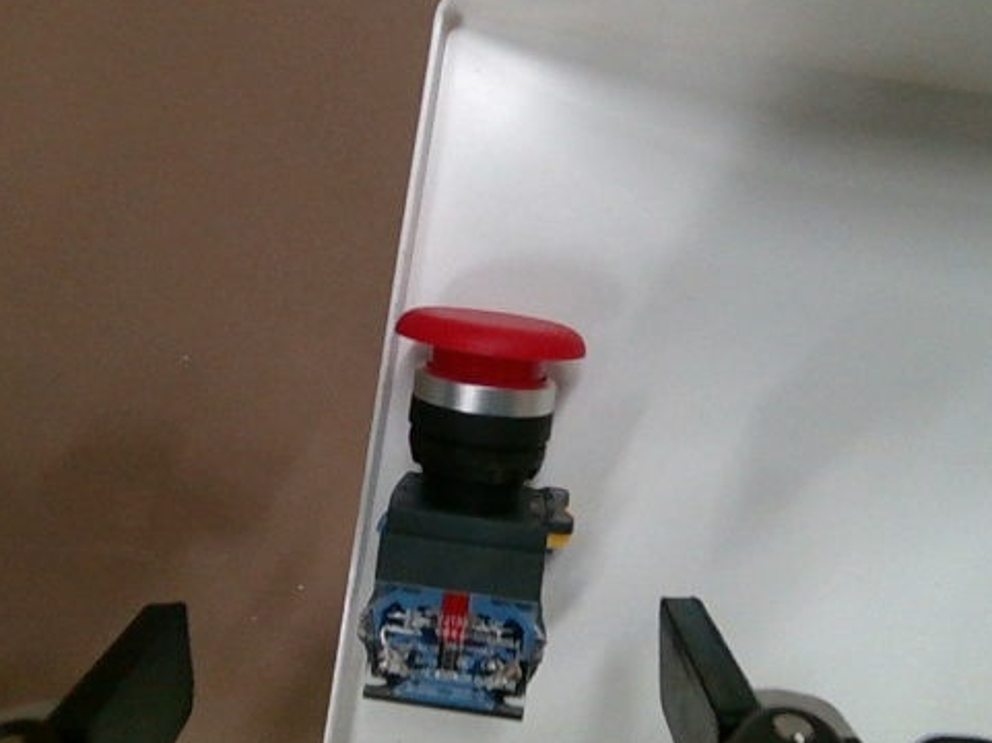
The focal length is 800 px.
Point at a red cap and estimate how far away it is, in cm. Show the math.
Position in the image: (479, 345)
Endpoints: (413, 339), (571, 359)
Apparent size = sqrt((571 - 413)^2 + (359 - 339)^2) = 159 px
Actual size ≈ 3.8 cm
Depth = focal length * actual size / apparent size = 800 * 3.8 / 159 = 19.1 cm
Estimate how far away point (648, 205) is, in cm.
21.9
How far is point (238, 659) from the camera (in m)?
0.351
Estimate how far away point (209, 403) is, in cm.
34.5
